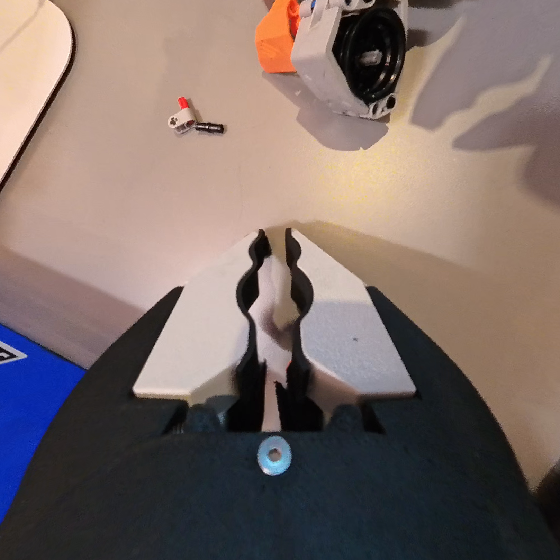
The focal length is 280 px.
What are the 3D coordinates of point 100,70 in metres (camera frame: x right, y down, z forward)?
(-0.116, -0.136, 0.169)

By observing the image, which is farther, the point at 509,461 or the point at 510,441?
the point at 510,441

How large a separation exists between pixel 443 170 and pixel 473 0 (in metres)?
0.08

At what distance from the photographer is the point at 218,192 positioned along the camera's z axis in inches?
6.29

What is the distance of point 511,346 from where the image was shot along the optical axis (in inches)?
5.30

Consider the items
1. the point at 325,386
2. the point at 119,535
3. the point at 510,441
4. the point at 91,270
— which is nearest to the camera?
the point at 119,535

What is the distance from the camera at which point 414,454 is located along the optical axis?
5.2 centimetres

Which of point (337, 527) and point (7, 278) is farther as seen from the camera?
point (7, 278)

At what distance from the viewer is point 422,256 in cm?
14.0

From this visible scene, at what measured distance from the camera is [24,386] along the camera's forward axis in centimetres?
15.2

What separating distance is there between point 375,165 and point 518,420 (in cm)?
13.9

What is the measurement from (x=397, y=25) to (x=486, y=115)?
6.2cm

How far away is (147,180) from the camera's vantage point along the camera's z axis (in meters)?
0.17

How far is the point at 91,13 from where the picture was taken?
0.549 feet

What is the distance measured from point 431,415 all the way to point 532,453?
0.12 m

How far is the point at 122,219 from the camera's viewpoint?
174 mm

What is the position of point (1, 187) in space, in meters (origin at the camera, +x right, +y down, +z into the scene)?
(-0.199, -0.067, 0.193)

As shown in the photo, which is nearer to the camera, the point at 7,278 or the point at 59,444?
the point at 59,444

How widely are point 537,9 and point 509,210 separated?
3.61 inches

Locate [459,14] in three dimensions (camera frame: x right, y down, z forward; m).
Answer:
(0.086, -0.129, 0.126)

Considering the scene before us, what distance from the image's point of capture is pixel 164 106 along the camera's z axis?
0.533ft

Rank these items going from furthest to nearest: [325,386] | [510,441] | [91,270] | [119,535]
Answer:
[91,270] > [510,441] > [325,386] > [119,535]

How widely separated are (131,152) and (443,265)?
192mm
